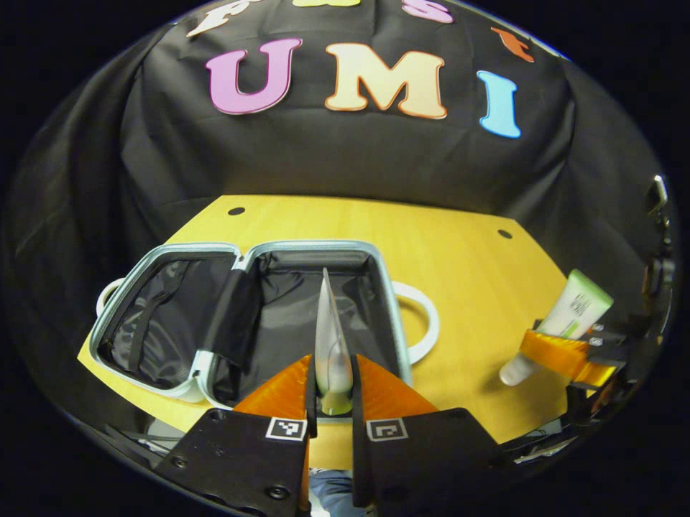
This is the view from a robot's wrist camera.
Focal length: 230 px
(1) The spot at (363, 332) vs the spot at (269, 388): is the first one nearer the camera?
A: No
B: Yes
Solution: A: No
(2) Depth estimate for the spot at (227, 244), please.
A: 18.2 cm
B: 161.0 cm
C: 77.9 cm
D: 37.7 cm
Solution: D: 37.7 cm
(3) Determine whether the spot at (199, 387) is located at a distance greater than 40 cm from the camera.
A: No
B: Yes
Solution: A: No
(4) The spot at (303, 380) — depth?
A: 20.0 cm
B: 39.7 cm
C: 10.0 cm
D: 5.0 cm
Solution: C: 10.0 cm
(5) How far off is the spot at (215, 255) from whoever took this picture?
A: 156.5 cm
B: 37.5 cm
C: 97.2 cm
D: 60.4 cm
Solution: B: 37.5 cm
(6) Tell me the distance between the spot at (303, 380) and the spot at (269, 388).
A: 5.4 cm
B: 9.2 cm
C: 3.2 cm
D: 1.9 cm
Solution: D: 1.9 cm
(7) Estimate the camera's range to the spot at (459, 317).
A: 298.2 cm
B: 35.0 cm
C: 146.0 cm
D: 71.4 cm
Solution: B: 35.0 cm
